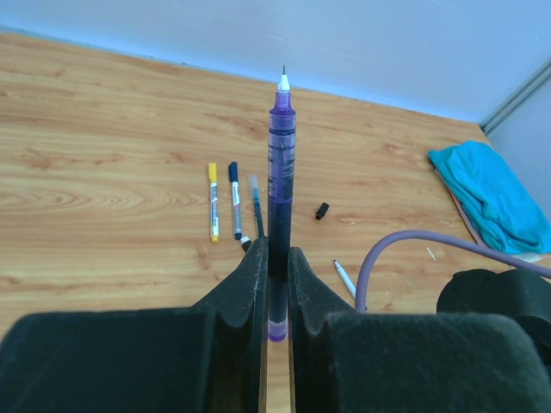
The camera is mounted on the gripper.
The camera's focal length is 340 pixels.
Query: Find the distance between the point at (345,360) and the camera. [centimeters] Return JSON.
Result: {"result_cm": 3.2}
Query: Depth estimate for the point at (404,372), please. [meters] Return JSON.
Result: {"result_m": 0.031}
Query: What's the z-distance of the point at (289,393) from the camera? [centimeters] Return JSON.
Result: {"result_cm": 7.0}
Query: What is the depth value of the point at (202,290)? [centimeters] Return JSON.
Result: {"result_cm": 43.0}
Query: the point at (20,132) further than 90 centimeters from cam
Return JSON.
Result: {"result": false}
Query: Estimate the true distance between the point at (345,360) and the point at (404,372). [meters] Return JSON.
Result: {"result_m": 0.005}
